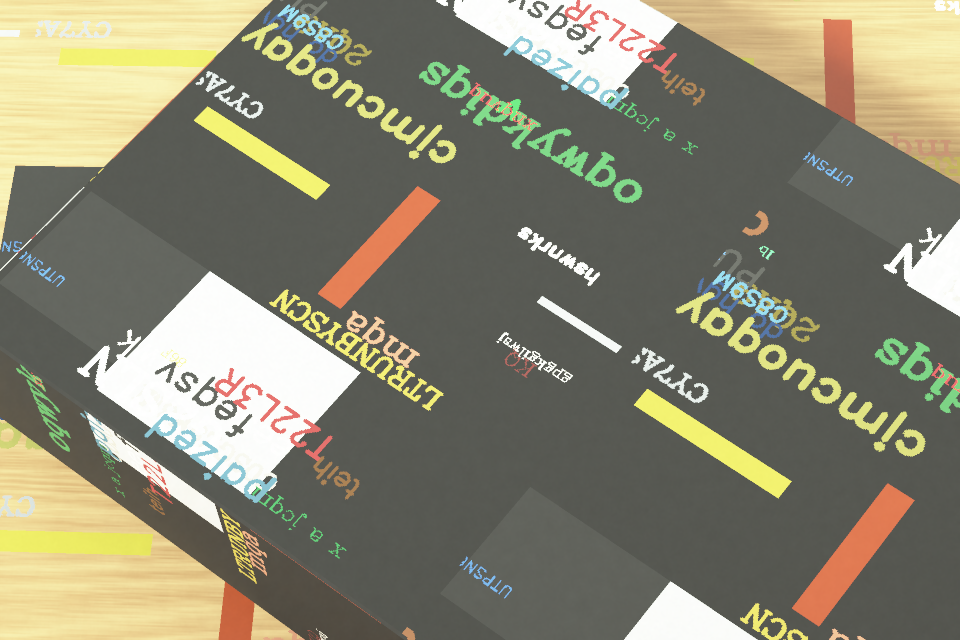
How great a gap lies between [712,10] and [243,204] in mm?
182

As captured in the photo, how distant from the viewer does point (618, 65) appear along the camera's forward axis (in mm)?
674

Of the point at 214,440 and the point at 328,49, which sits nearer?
the point at 214,440

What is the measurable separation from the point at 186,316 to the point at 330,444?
56 millimetres

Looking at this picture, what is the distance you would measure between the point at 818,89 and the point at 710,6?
1.80 inches

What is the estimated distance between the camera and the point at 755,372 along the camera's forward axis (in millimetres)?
622

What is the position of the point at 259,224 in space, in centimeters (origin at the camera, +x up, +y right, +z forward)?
(2.6, -6.0, 65.2)

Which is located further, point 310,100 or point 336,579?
point 310,100

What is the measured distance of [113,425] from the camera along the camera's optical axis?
62.2 centimetres

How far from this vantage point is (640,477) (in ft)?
2.00

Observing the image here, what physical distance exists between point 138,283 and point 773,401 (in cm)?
17.2

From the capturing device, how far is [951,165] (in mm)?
721

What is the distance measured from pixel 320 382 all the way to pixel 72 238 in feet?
0.27

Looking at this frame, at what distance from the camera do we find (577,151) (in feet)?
2.17

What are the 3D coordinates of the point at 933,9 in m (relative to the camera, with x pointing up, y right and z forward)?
(0.097, 0.142, 0.751)

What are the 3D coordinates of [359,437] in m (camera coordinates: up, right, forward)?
(-0.030, -0.031, 0.617)

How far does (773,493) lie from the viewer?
0.60 metres

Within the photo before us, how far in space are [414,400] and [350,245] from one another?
5.1 cm

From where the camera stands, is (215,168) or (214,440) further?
(215,168)

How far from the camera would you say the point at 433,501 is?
0.61 metres

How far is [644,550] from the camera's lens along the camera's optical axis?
0.60 m
